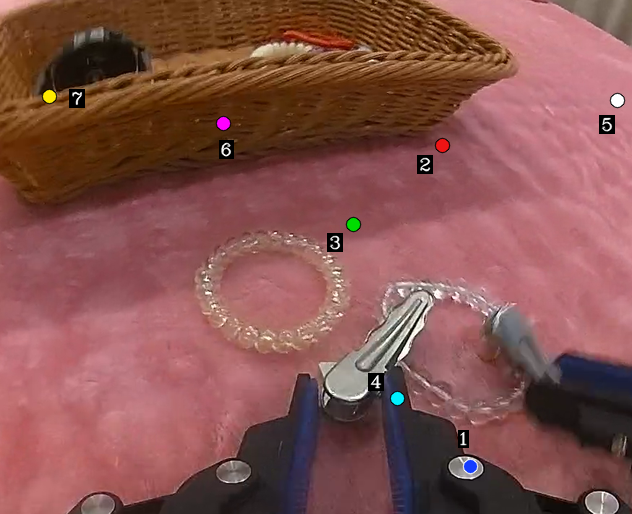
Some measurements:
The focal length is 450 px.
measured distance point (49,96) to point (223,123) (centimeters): 7.4
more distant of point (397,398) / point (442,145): point (442,145)
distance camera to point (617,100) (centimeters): 42.1
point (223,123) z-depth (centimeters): 17.9
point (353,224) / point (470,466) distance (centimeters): 12.4
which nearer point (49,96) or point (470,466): point (470,466)
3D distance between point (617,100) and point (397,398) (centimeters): 51.5
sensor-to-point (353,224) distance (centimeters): 18.6
